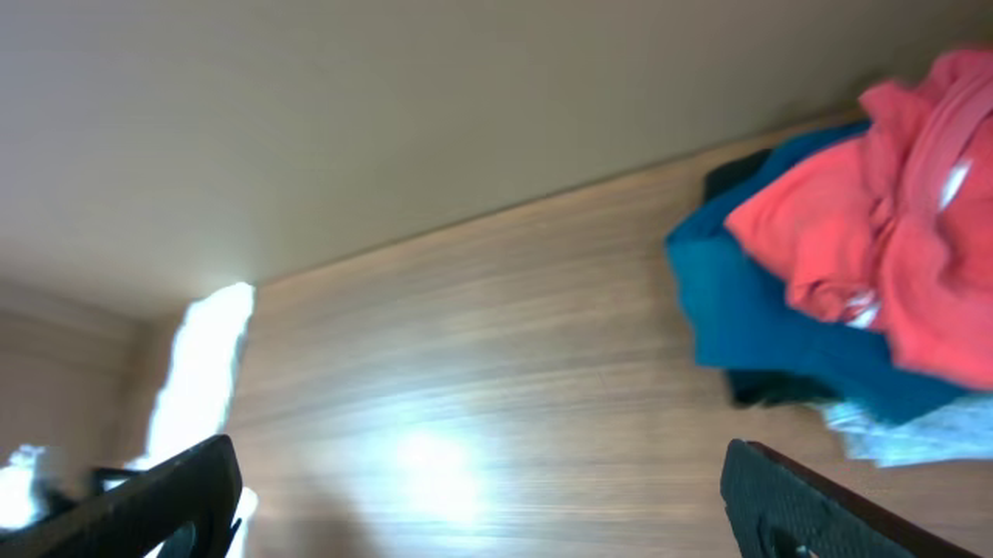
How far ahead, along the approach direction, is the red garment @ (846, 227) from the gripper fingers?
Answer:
26.7 cm
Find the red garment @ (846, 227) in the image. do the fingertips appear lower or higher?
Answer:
lower
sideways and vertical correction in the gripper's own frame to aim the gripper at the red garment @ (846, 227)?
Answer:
right: 25.0 cm, down: 4.3 cm
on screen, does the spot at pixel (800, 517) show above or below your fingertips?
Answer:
below
